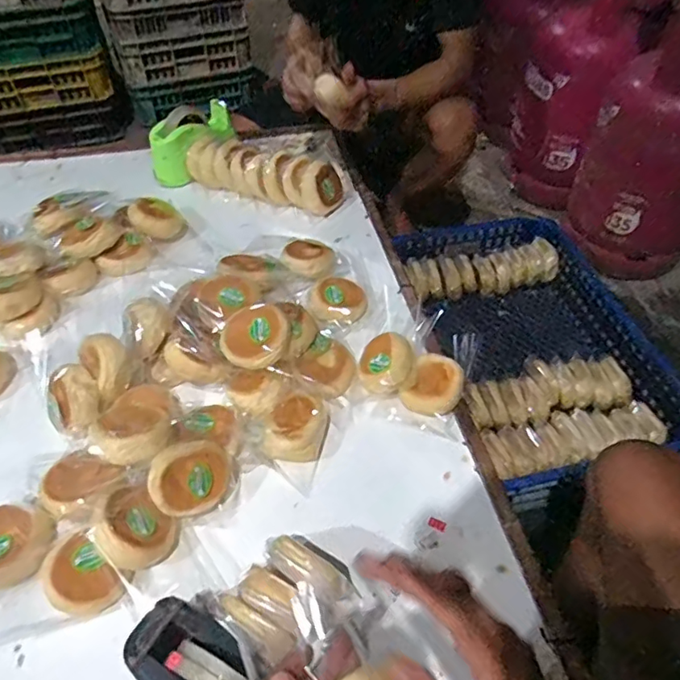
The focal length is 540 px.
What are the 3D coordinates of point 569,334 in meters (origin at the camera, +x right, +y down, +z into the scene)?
(0.472, -0.011, 1.103)

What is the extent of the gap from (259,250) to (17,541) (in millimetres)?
498

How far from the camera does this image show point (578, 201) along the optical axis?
135.6cm

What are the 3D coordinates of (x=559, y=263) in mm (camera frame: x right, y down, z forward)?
(496, -174, 1211)

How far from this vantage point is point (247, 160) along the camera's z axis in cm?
100.2

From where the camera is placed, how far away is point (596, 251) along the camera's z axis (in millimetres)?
1378

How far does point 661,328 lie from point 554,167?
19.57 inches

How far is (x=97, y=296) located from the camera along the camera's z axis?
713mm

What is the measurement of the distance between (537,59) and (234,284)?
0.97m

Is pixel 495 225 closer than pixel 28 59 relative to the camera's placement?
Yes

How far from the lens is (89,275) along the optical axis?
0.87m

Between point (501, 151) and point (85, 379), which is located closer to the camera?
point (85, 379)

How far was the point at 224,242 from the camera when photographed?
36.75 inches

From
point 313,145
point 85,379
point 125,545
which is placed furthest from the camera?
point 313,145

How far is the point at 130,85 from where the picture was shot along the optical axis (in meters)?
1.56

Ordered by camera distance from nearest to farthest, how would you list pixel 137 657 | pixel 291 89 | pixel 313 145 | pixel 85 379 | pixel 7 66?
pixel 137 657 → pixel 85 379 → pixel 291 89 → pixel 313 145 → pixel 7 66

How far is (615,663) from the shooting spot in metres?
0.52

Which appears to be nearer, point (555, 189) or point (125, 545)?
point (125, 545)

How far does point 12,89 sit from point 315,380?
51.69 inches

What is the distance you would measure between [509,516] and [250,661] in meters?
0.34

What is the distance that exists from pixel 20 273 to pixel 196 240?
279mm

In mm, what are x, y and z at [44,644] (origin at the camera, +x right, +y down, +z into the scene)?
(-312, 321, 566)

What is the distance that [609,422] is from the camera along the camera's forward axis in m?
0.94
